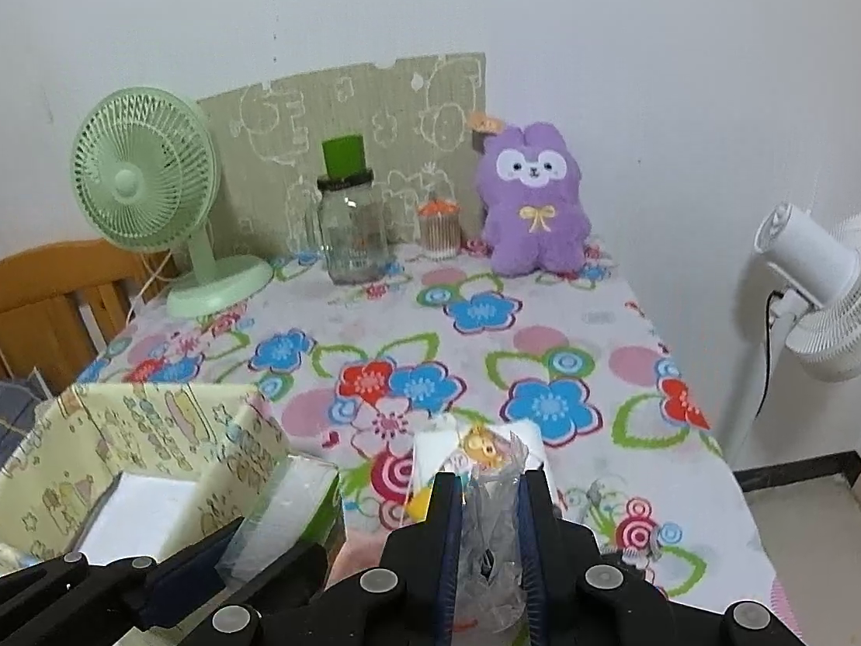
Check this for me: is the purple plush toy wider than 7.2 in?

no

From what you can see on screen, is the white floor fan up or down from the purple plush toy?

down

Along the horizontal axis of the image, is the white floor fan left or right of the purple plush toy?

right

